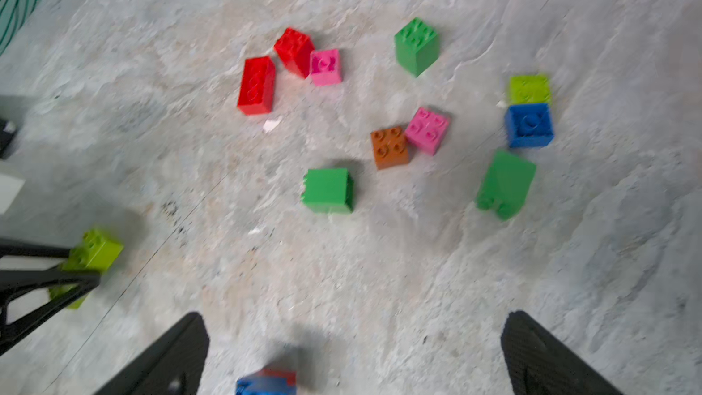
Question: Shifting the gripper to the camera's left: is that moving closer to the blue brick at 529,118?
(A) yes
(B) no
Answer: B

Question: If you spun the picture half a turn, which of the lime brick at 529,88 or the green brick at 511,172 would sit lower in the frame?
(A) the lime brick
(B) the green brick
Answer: A

